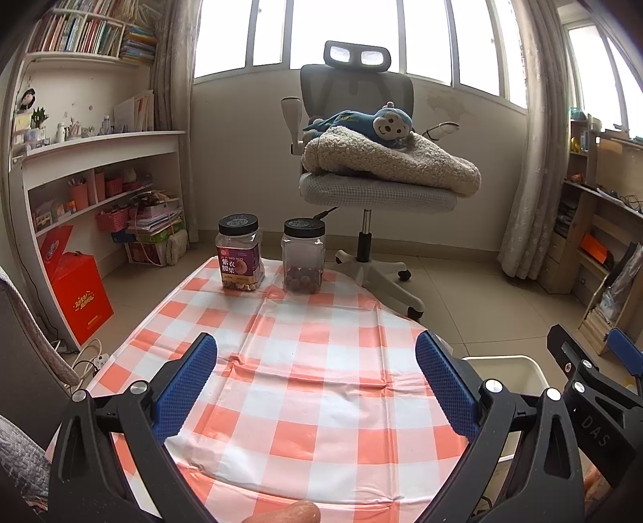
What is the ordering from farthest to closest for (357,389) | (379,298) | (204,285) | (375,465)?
1. (379,298)
2. (204,285)
3. (357,389)
4. (375,465)

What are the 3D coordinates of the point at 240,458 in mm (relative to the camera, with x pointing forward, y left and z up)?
(233, 95, -241)

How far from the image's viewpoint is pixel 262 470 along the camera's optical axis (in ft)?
0.725

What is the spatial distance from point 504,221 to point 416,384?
59.00 inches

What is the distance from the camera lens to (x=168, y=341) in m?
0.408

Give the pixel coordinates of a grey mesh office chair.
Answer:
(361, 189)

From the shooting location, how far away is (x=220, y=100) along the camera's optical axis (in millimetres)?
1139

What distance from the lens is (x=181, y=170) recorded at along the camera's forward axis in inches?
48.76

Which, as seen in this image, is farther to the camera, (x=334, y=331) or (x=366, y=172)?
(x=366, y=172)

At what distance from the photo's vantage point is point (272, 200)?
4.571 ft

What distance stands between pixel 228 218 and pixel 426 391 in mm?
546

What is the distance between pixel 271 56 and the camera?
40.66 inches

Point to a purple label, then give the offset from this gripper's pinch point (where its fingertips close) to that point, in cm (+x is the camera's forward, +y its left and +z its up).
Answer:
(239, 253), offset (40.3, 17.1, 6.4)

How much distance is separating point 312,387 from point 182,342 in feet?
0.858

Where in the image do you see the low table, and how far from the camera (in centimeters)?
(305,361), 39.8 centimeters

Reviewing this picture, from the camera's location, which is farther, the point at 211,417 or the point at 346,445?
the point at 211,417

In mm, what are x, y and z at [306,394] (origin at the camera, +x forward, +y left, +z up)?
(338, 16, -192)

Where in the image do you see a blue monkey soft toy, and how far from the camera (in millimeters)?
(370, 124), 633 millimeters

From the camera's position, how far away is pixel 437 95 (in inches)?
40.34

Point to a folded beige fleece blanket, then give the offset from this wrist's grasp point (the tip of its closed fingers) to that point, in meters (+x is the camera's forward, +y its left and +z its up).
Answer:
[398,160], offset (0.451, -0.213, 0.312)

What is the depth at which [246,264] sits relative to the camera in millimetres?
549

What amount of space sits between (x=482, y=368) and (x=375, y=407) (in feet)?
0.818
